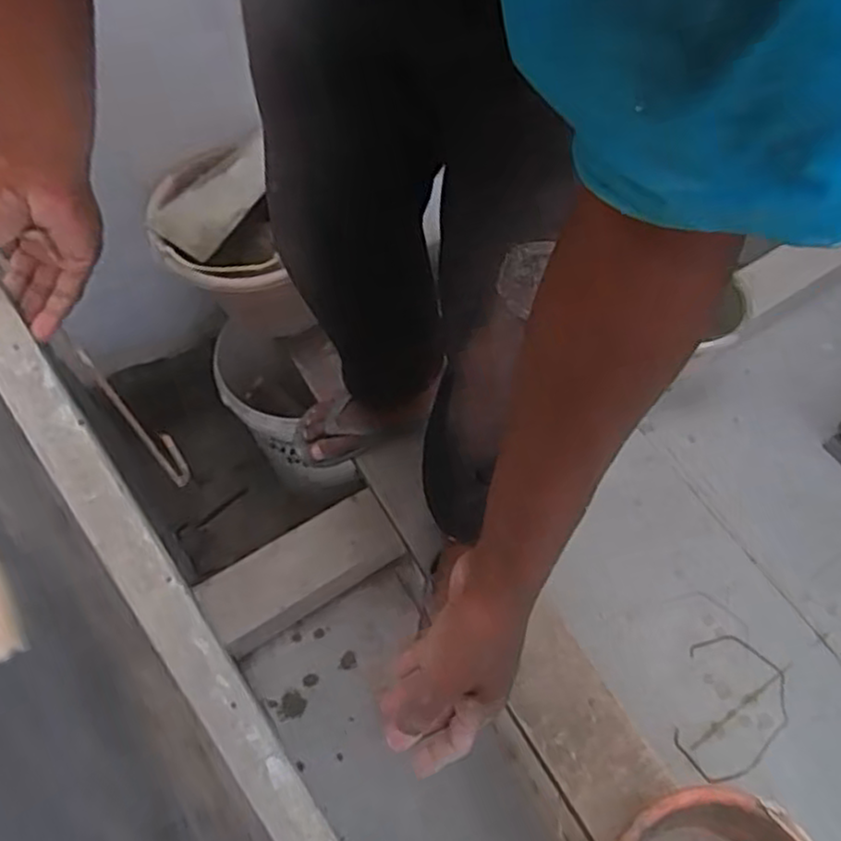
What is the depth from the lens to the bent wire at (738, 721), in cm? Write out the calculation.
Edge pixels: (730, 634), (730, 782)
Real span across the line of sight ≈ 26.1 cm
Span in pixels = 782 - 634 = 148 px
Focal length ≈ 710 px
Distance = focal length * real span / span in pixels = 710 * 26.1 / 148 = 125.2 cm
